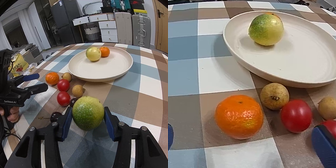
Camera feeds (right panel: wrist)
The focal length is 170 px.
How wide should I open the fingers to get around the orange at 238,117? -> 1.8in
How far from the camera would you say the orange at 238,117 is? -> 5.7in
